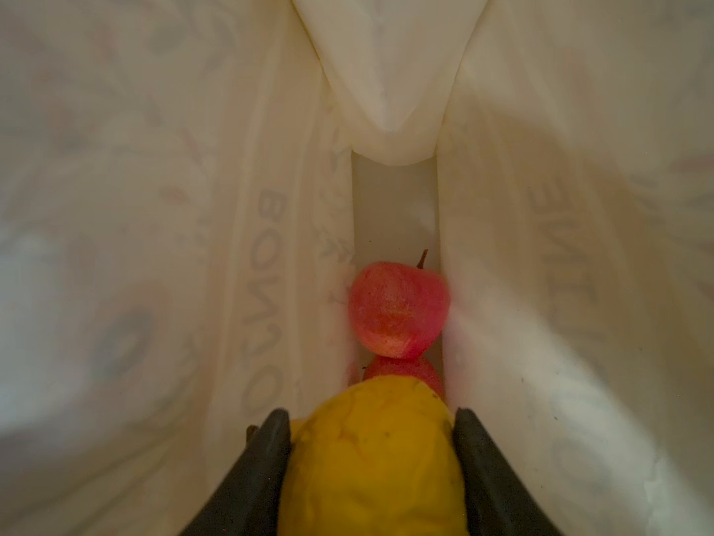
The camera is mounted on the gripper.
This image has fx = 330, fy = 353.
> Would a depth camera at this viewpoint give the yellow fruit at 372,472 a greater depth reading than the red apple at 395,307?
no
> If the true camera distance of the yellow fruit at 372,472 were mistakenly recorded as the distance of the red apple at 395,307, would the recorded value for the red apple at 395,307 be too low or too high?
too low
